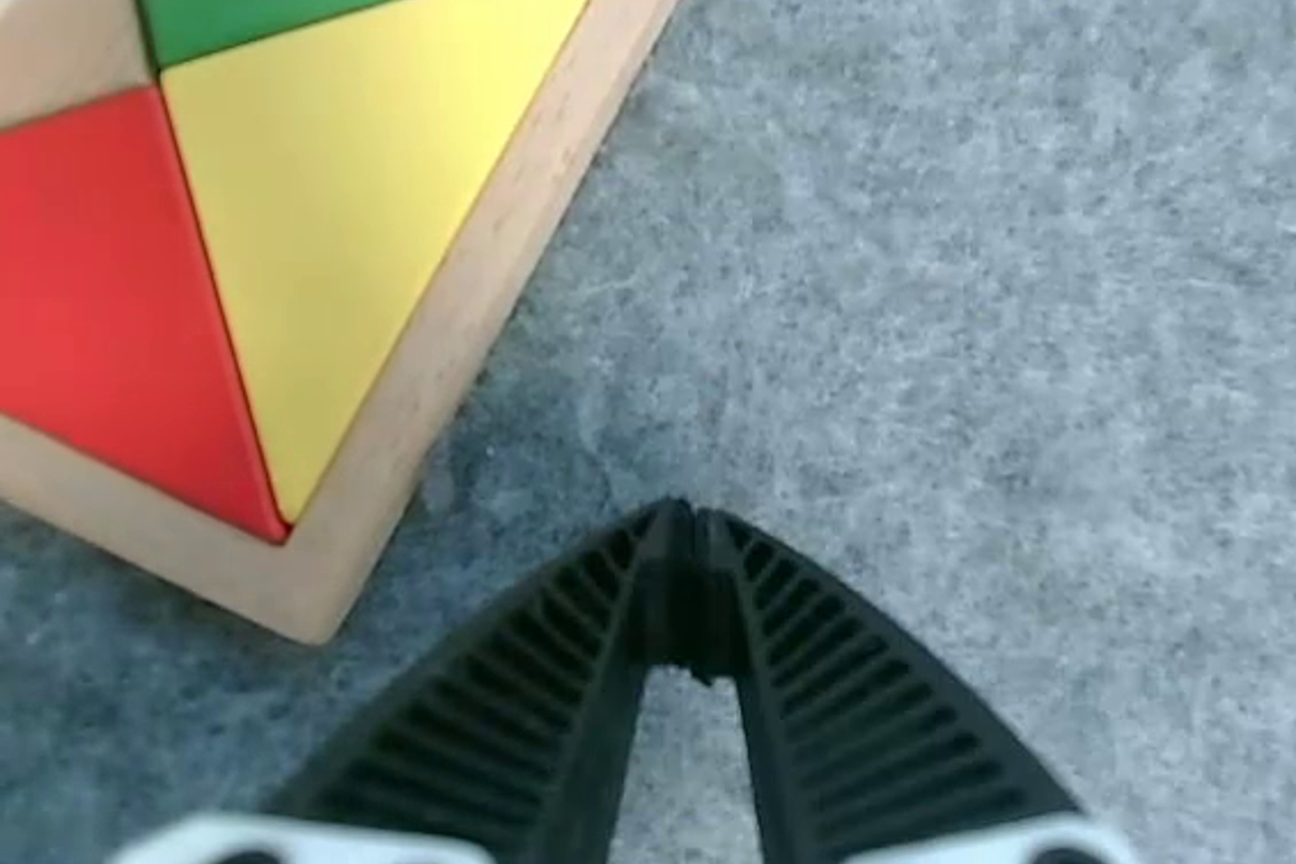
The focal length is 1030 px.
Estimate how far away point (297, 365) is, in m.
0.137
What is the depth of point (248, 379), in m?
0.136
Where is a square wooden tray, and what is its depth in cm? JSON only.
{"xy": [69, 26], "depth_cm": 15.5}
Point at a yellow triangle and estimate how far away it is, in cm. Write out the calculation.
Position in the image: (345, 140)
Edges: (165, 72), (454, 233)
Size in pixels = sqrt((454 - 165)**2 + (233 - 72)**2) = 331 px
Actual size ~ 4.7 cm
Depth = focal length * actual size / size in pixels = 1030 * 4.7 / 331 = 14.6 cm
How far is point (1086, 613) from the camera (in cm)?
14.2
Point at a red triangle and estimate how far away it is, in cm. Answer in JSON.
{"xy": [115, 340], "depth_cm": 13.6}
